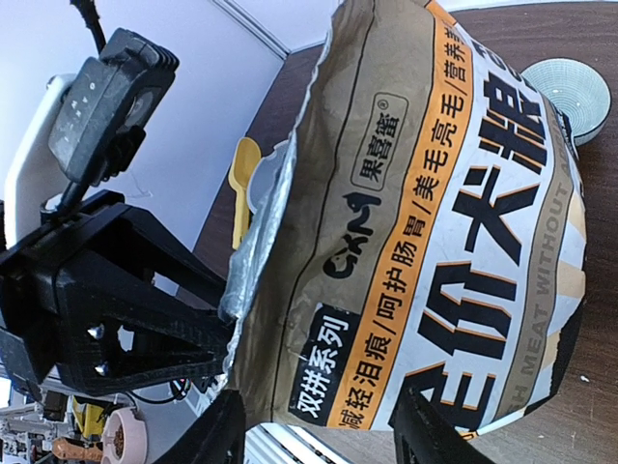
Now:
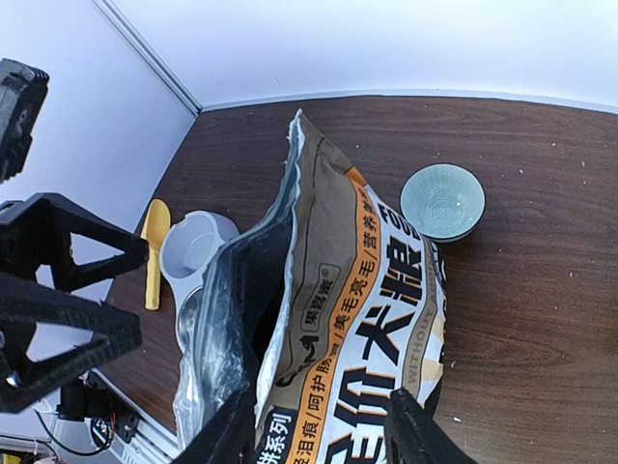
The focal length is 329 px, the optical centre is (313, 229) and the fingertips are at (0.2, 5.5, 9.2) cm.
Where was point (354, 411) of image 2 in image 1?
[451, 328]
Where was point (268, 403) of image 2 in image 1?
[315, 298]
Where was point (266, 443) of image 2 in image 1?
[310, 355]
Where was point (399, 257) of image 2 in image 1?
[505, 100]
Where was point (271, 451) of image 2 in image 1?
[317, 370]
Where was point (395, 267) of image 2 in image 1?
[499, 111]
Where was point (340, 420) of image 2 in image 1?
[427, 339]
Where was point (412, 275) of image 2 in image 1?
[529, 129]
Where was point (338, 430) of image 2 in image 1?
[423, 356]
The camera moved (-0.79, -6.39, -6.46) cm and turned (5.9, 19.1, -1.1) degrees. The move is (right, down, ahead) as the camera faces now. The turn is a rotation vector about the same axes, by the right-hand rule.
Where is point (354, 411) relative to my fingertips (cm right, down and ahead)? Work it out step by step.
In image 1: (451, 328)
Lens distortion: too large to triangulate
Depth: about 18.0 cm
Right of the camera: about 2.5 cm
Down from the camera: about 11.2 cm
From the fingertips = (right, down, depth) - fingertips = (2.5, 11.2, 18.0) - (0.2, 5.5, 9.2) = (2.3, 5.7, 8.8) cm
Is that point where the fingertips would close? no
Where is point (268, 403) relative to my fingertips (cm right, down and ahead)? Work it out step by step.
In image 1: (315, 298)
Lens distortion: too large to triangulate
Depth: about 16.3 cm
Right of the camera: about -2.5 cm
Down from the camera: about 9.6 cm
From the fingertips = (right, down, depth) - fingertips = (-2.5, 9.6, 16.3) - (0.2, 5.5, 9.2) = (-2.7, 4.1, 7.1) cm
Is that point where the fingertips would close? no
